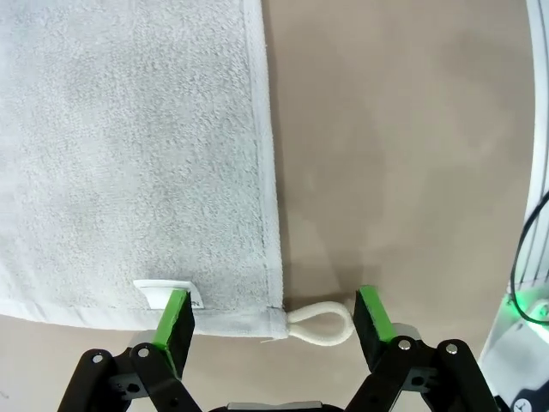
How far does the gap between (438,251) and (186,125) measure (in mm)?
135

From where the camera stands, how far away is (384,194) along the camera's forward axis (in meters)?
0.133

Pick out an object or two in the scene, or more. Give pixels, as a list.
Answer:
- small white label (166,293)

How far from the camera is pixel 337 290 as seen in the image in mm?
150

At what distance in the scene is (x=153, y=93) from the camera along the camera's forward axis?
0.390 ft

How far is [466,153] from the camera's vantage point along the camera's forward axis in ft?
0.411

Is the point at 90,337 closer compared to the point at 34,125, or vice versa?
the point at 34,125

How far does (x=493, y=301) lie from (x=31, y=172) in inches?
11.01

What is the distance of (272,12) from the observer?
0.107 metres

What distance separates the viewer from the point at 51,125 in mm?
122

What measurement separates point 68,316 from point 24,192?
0.083 metres

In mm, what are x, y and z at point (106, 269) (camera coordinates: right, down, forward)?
(-89, 31, 149)

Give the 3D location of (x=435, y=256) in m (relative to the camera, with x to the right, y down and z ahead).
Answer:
(0.083, 0.023, 0.144)

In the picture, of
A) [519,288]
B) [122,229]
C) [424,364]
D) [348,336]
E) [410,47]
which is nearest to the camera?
[424,364]

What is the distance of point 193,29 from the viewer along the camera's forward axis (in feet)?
0.359

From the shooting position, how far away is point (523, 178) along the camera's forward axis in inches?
5.05

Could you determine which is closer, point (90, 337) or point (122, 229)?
point (122, 229)

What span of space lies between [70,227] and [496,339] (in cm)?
48.7
